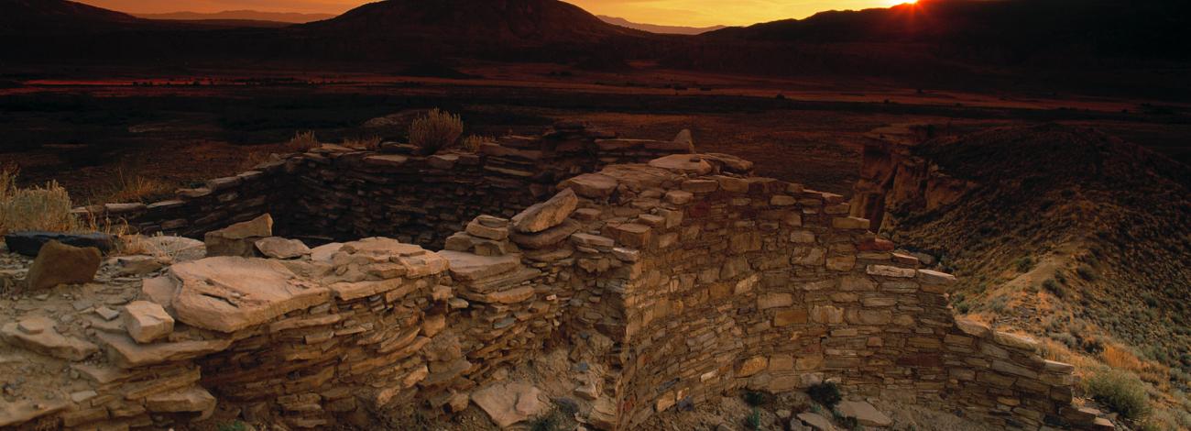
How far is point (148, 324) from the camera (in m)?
3.322
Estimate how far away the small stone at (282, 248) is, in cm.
449.2
